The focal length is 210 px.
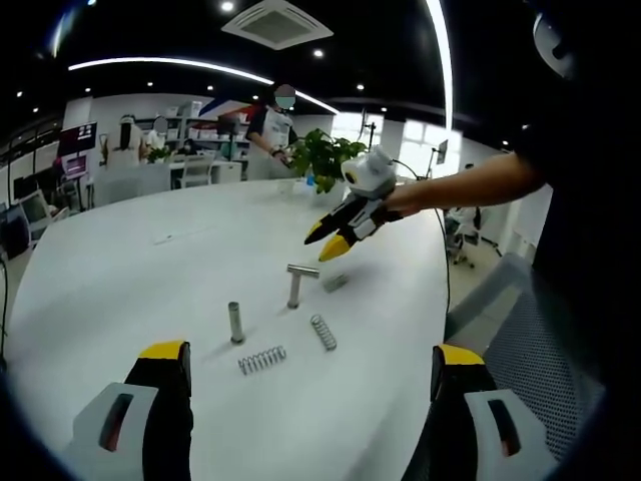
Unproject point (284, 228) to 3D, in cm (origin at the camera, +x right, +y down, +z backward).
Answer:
(-9.2, -5.1, -57.6)

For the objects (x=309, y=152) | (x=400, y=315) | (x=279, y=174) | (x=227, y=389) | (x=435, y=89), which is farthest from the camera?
(x=435, y=89)

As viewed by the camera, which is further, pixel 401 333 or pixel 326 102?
pixel 326 102

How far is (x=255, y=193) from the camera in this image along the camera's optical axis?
950 millimetres

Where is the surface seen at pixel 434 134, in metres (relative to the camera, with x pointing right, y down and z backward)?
(2.828, -2.759, -4.087)

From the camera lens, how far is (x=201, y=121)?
376.9cm

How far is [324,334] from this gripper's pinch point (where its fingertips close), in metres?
0.145

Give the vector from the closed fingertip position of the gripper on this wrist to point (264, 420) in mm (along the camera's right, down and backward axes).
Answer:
(-51, 96, -23)

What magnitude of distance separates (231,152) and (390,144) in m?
3.757

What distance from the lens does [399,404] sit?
0.165 metres

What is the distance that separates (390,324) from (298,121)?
21.238ft

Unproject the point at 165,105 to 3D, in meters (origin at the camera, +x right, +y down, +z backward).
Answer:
(-3.301, -3.068, -2.888)

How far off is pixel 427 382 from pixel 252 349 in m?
0.210

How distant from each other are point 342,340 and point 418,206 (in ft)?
0.812

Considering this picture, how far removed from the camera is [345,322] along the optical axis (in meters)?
0.281

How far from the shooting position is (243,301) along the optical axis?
287mm

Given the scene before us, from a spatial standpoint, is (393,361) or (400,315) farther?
(400,315)

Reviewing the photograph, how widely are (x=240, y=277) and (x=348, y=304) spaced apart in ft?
0.598

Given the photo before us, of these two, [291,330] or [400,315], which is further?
[400,315]

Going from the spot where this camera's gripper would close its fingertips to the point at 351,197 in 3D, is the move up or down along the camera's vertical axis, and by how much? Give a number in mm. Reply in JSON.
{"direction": "up", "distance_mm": 150}

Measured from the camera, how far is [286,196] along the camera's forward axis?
96.7 cm

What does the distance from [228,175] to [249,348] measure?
308.7 centimetres

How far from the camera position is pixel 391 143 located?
4.696m

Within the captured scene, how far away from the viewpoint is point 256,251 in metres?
0.436

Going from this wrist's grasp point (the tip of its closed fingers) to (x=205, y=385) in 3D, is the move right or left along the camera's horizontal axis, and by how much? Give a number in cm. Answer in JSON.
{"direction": "left", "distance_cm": 11.5}

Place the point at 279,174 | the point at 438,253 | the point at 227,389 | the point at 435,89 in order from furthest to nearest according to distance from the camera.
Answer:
the point at 435,89 → the point at 279,174 → the point at 438,253 → the point at 227,389

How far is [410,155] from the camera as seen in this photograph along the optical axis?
14.929 feet
